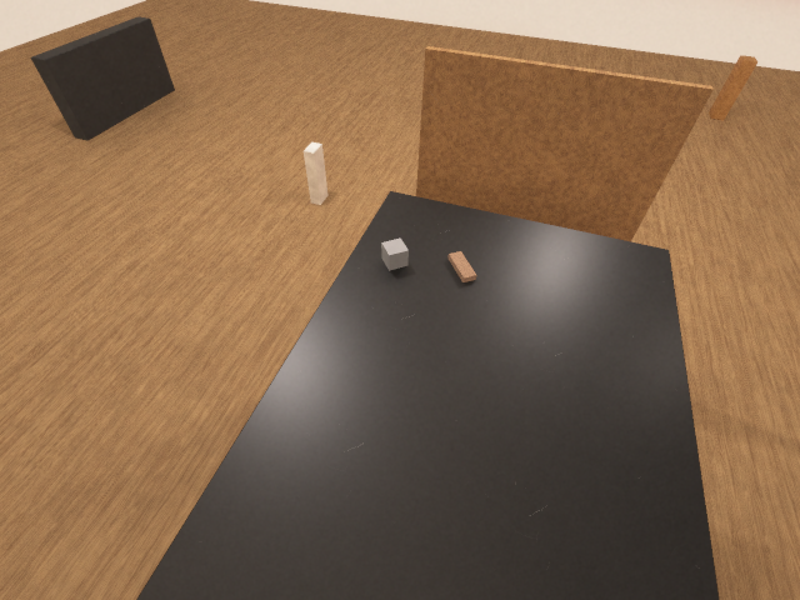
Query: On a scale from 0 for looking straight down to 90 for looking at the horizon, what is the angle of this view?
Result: 43°
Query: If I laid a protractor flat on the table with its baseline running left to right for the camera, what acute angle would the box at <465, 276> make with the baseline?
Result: 71°
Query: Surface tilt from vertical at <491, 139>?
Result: 0°
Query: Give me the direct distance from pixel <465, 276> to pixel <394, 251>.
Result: 15 centimetres
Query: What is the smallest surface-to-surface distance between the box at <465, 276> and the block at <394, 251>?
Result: 9 centimetres
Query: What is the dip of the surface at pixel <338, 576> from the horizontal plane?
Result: 0°
